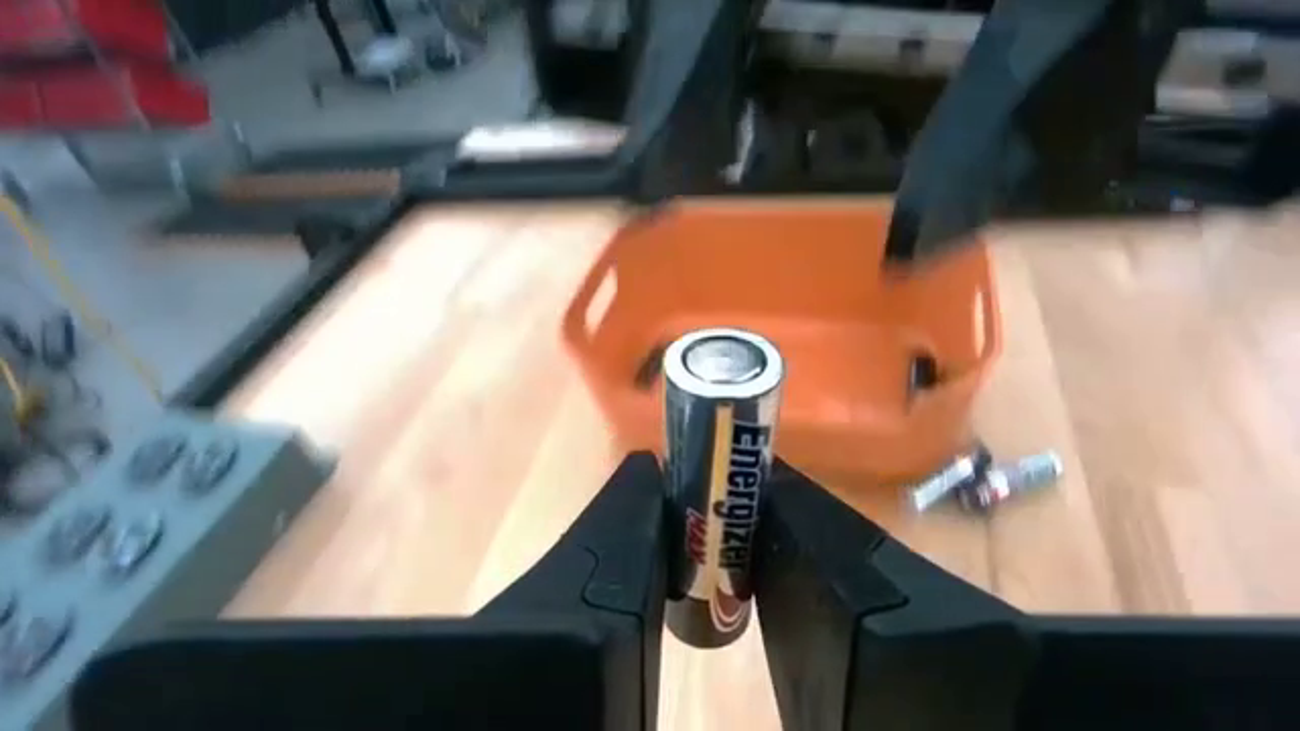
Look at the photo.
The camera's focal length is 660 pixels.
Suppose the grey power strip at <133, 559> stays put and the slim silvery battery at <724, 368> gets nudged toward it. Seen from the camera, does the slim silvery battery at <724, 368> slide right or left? left
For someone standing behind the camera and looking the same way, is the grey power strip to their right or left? left
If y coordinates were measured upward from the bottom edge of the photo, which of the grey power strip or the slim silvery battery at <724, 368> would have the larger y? the slim silvery battery
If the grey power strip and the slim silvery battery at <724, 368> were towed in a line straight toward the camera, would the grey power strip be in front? no
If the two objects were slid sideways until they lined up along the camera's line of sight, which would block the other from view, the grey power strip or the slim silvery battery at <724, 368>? the slim silvery battery
